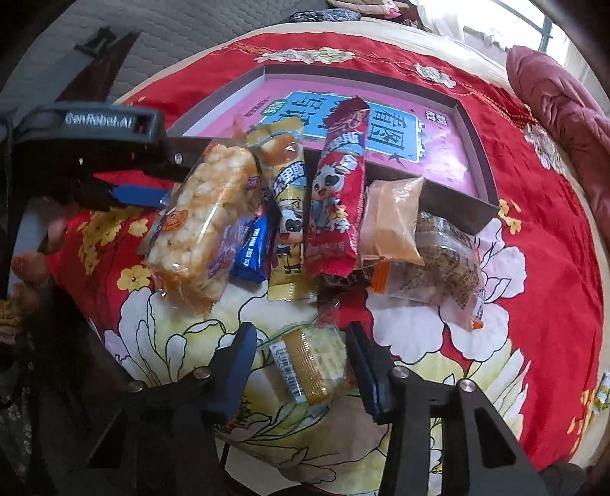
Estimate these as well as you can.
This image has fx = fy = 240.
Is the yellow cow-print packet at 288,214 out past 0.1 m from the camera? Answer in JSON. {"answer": true}
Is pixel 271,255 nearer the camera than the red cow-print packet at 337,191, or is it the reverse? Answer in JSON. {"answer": "red cow-print packet at 337,191"}
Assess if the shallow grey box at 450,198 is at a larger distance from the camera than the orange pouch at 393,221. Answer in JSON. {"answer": true}
